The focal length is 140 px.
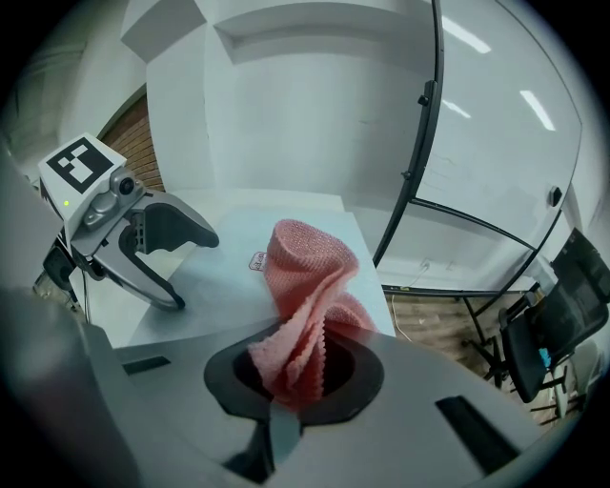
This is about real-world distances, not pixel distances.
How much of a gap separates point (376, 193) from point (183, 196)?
0.868 metres

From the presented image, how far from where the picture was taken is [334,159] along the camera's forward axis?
22.28 inches

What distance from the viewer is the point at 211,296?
4.66 inches

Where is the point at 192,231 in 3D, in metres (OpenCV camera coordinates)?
(-0.138, -0.017, 0.151)

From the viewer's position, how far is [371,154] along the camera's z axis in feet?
1.723

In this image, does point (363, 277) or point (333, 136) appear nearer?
point (363, 277)

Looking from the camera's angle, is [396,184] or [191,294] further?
[396,184]

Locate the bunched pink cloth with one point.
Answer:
(311, 285)

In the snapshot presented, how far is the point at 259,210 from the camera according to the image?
10.12 inches

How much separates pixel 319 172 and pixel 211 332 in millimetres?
670

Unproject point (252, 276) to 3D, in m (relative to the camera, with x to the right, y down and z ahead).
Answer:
(-0.054, 0.033, 0.142)

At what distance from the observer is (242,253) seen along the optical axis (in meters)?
0.168

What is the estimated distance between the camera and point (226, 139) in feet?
1.756

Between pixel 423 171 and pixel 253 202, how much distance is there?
499 millimetres

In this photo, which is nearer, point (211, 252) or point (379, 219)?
point (211, 252)

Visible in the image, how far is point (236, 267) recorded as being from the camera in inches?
5.91

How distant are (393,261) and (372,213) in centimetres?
40.1

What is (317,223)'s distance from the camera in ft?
0.757
